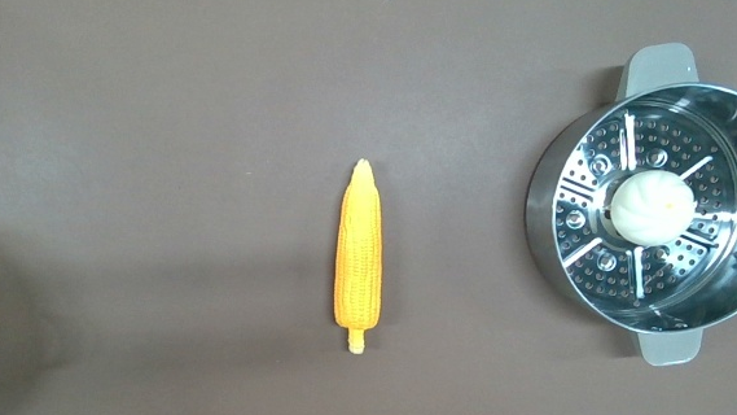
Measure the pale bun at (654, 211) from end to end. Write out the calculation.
Actual size ≈ 7.6 cm
Edges: (628, 179), (675, 237)
Size in pixels = √((675 - 628)² + (237 - 179)²) = 75 px
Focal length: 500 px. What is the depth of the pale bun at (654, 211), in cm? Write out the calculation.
Distance = focal length × actual size / size in pixels = 500 × 7.6 / 75 = 50.7 cm
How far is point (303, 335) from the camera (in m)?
0.582
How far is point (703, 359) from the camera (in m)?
0.573
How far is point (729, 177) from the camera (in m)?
0.524
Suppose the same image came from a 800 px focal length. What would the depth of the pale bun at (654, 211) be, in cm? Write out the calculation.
Distance = focal length × actual size / size in pixels = 800 × 7.6 / 75 = 81.1 cm
